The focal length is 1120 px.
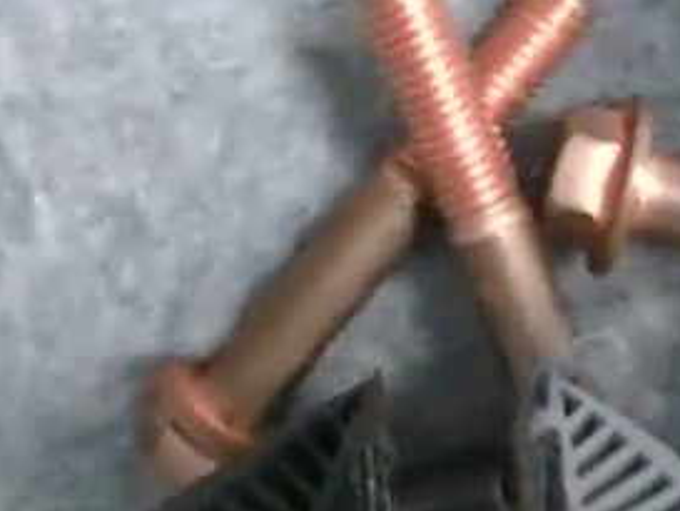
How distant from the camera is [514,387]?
0.436 ft

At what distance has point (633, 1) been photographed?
0.414 ft

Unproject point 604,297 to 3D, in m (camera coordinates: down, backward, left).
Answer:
(0.005, -0.134, -0.032)

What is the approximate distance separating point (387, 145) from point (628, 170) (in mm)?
31

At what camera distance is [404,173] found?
0.425ft

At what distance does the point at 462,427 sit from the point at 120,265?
4.8 centimetres

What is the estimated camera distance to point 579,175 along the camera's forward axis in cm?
11.9

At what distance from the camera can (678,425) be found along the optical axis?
0.442 feet

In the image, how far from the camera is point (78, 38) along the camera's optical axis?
14.2 centimetres

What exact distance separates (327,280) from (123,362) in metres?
0.03

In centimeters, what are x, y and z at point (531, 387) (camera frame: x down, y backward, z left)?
(1.5, -12.5, -2.2)

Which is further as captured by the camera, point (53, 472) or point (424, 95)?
point (53, 472)

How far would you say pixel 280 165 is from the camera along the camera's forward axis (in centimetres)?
14.0

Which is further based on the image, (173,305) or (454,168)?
(173,305)

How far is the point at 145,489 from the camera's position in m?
0.15

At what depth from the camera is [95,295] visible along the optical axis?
0.487 ft

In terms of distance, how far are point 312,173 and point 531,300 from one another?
33mm

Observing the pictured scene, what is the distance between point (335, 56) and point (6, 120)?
0.143 feet

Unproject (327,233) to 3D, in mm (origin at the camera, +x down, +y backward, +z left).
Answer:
(-3, -135, 1)

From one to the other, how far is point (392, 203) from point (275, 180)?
0.058ft

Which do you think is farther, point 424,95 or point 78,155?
point 78,155
